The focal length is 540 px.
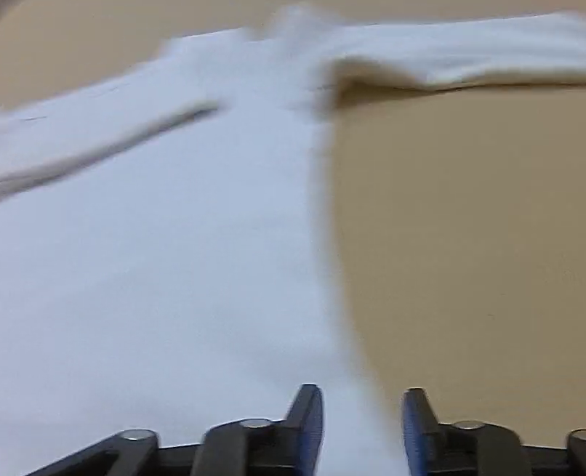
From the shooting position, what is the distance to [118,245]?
0.350 m

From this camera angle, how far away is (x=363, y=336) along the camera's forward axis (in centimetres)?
26.3

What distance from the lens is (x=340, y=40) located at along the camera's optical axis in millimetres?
467

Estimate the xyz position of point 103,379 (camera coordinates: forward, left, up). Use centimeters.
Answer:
(27.8, 10.5, -7.5)

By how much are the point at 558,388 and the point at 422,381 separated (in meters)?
0.063

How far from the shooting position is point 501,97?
38.5cm

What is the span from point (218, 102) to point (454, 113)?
190 mm

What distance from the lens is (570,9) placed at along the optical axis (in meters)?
0.484

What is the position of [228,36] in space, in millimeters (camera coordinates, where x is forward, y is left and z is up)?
(518, 68, 201)

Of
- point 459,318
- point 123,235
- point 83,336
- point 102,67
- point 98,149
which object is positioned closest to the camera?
point 459,318

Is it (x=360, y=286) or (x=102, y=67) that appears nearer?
(x=360, y=286)

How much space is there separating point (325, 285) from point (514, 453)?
210 mm

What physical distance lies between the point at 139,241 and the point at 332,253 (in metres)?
0.131

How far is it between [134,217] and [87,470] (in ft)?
0.981

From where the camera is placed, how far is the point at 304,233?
1.055 feet

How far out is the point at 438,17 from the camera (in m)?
0.509

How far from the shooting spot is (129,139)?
1.414 feet

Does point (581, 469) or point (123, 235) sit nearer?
point (581, 469)

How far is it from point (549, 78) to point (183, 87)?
0.308 metres

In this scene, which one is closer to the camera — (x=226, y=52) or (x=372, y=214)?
(x=372, y=214)

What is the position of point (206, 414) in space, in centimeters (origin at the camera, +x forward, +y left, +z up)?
(25.0, 4.3, -8.4)

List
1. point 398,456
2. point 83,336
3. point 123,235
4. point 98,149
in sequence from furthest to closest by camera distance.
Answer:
point 98,149 → point 123,235 → point 83,336 → point 398,456

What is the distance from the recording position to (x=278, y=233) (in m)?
0.326
